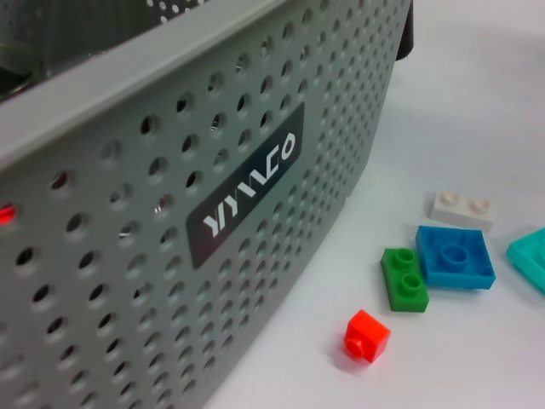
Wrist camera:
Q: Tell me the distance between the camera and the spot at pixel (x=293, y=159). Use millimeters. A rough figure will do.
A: 167
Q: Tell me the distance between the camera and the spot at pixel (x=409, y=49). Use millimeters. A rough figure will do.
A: 367
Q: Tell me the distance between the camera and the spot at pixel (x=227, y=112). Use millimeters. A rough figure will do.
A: 120
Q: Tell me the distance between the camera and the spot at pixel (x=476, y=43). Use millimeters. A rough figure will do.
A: 441
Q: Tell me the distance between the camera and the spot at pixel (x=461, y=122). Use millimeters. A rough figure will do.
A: 356
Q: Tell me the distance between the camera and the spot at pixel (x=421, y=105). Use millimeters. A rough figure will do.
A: 369
